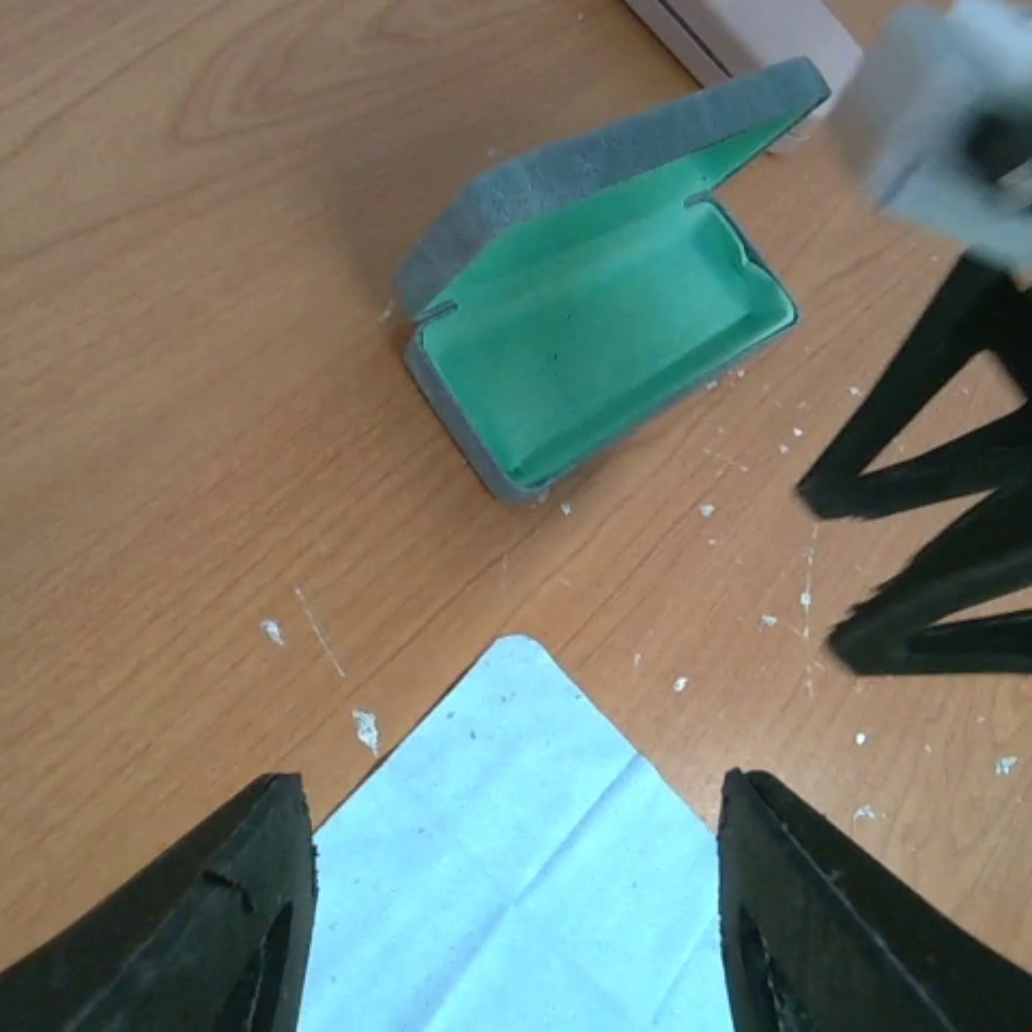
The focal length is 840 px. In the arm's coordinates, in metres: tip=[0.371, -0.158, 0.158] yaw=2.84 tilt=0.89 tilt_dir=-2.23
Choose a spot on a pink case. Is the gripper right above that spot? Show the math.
Pink case: pixel (717, 37)
Spot straight below the gripper: (292, 841)
Offset right in the image ≈ 0.148 m
Offset up in the image ≈ 0.334 m
Image right, in the arm's axes = (cos(yaw), sin(yaw)) = (cos(2.84), sin(2.84)) = (-0.955, 0.297)
Image up, in the arm's axes = (-sin(yaw), cos(yaw)) = (-0.297, -0.955)
Move = offset right · image right + offset up · image up = 0.148 · (-0.955, 0.297) + 0.334 · (-0.297, -0.955) = (-0.241, -0.275) m
Target = tip + move = (0.371, -0.158) + (-0.241, -0.275) = (0.130, -0.433) m
Distance to move = √((-0.241)² + (-0.275)²) = 0.366 m
Lined up (within 0.02 m)? 0.366 ≥ 0.02, so no
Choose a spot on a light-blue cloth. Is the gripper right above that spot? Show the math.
Light-blue cloth: pixel (517, 876)
Spot straight below the gripper: (292, 841)
Offset right in the image ≈ 0.064 m
Offset up in the image ≈ -0.008 m
Image right, in the arm's axes = (cos(yaw), sin(yaw)) = (cos(2.84), sin(2.84)) = (-0.955, 0.297)
Image up, in the arm's axes = (-sin(yaw), cos(yaw)) = (-0.297, -0.955)
Move = offset right · image right + offset up · image up = 0.064 · (-0.955, 0.297) + (-0.008) · (-0.297, -0.955) = (-0.059, 0.027) m
Target = tip + move = (0.371, -0.158) + (-0.059, 0.027) = (0.312, -0.131) m
Distance to move = √((-0.059)² + 0.027²) = 0.065 m
Lined up (within 0.02 m)? 0.065 ≥ 0.02, so no
